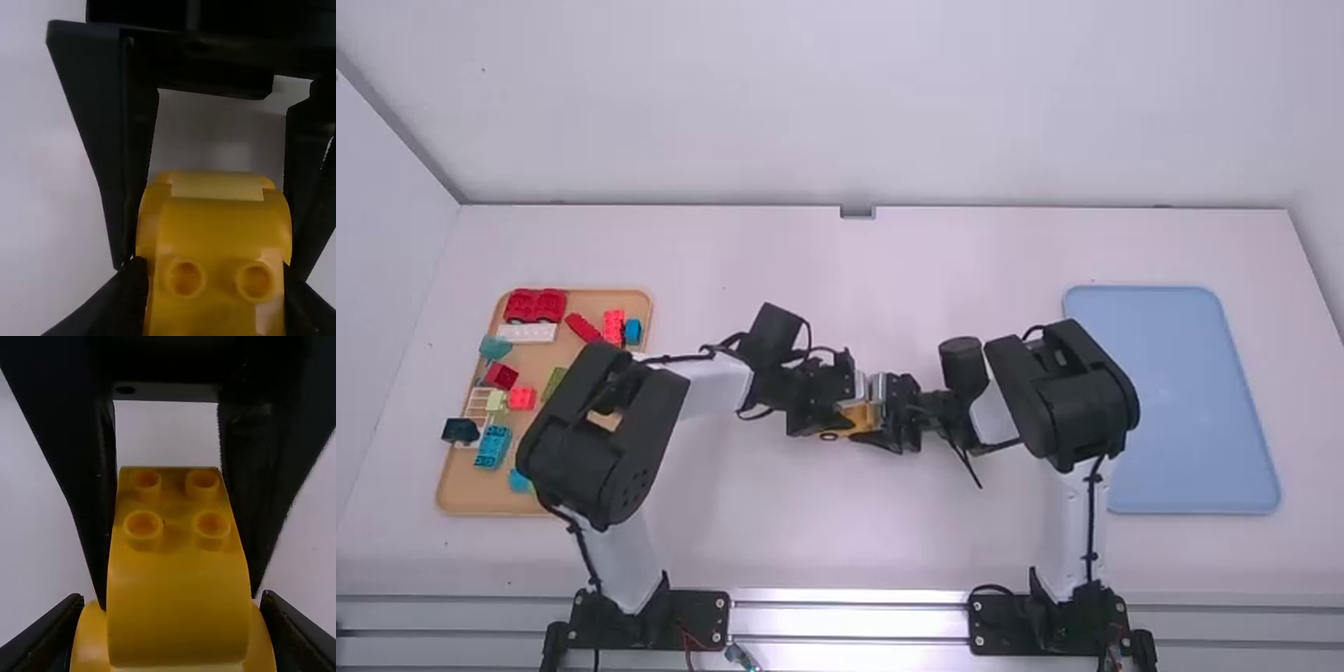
1. what's the in-plane offset to the yellow block seen at (219, 237) from the tool tip's line
0.1 in right and 1.0 in up in the tool frame.
2. How far does the yellow block seen at (219, 237) lie from the point of view of this shot?
2.8 in.
